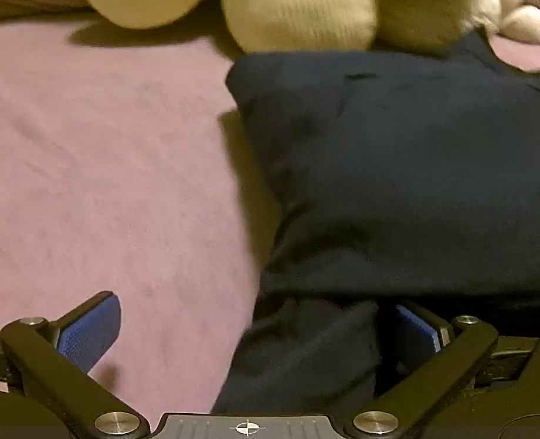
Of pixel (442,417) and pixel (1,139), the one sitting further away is pixel (1,139).
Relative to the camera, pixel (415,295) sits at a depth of 13.7 cm.
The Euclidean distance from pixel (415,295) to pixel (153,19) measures 38.9 cm.
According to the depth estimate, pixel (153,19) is 40.3 cm from the camera.
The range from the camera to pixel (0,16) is 51.6 cm.
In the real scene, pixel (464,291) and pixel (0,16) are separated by 68.8 cm, point to point.
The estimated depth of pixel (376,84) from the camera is 21.3 cm.
